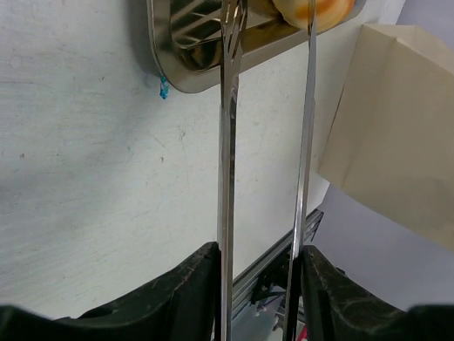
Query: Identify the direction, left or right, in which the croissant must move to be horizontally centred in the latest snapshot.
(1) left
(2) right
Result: 1
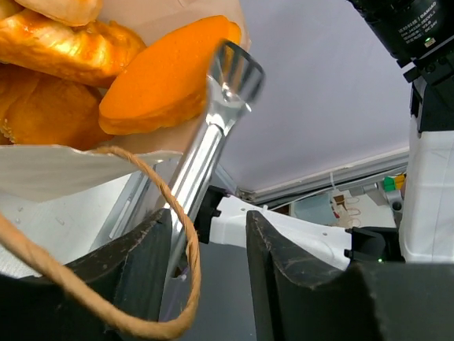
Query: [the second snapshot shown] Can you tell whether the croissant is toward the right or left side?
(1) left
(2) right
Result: 1
